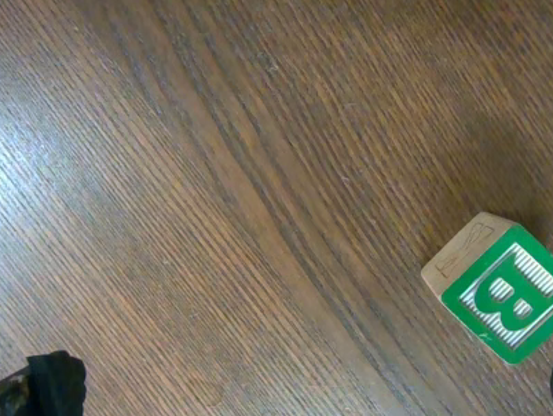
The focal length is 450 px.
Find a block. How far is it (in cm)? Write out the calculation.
Pixel: (494, 276)
Edge pixels: (454, 235), (552, 333)
Size in pixels = √((552 - 454)² + (333 - 235)²) = 139 px
Physical size ≈ 5.0 cm
Distance = focal length × physical size / size in pixels = 450 × 5.0 / 139 = 16.2 cm
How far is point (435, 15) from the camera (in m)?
0.173
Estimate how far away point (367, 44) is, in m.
0.176
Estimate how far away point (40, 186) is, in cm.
19.3
